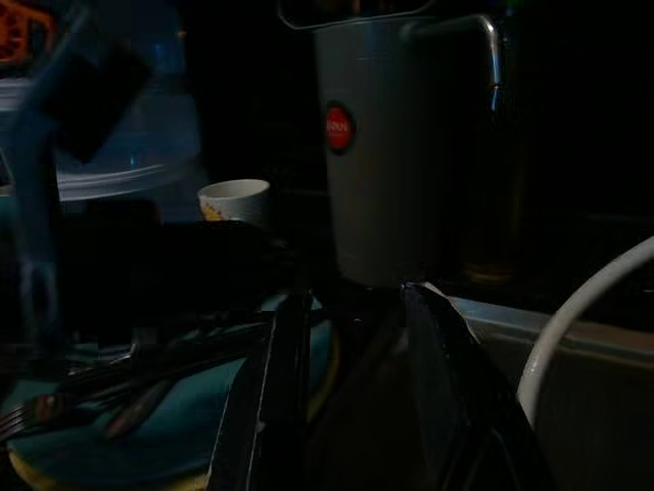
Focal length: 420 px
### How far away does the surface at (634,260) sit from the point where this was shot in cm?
25.9 cm

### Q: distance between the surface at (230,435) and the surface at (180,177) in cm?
50.3 cm

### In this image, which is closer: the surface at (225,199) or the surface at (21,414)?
the surface at (21,414)

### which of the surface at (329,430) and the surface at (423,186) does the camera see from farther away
the surface at (423,186)

